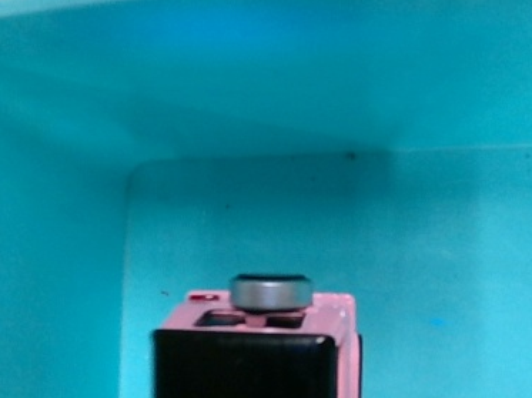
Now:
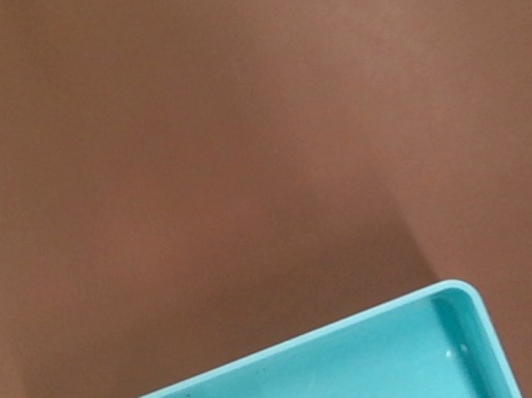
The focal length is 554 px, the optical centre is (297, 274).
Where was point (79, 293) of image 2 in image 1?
out of view
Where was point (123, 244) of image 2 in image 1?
out of view
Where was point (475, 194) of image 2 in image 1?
out of view
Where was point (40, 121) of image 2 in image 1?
out of view
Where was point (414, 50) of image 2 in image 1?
out of view
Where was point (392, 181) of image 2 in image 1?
out of view
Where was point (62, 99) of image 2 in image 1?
out of view
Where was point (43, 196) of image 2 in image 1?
out of view
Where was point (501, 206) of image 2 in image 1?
out of view
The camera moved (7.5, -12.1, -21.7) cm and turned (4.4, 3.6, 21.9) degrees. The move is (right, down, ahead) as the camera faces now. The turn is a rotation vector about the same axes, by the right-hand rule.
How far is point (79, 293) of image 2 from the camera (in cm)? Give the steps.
Same point in image 1: out of view, so can't triangulate
Depth ≈ 44.0 cm
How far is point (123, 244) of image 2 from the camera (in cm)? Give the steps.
Same point in image 1: out of view, so can't triangulate
Depth ≈ 43.3 cm
